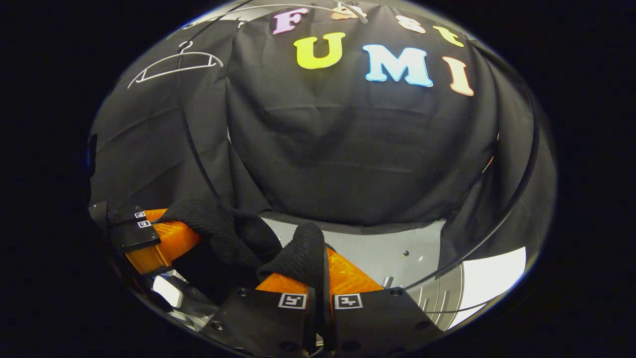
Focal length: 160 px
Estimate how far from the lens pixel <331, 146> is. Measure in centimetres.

72.6 centimetres

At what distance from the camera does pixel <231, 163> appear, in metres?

0.851 metres

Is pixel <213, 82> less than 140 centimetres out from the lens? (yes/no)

yes

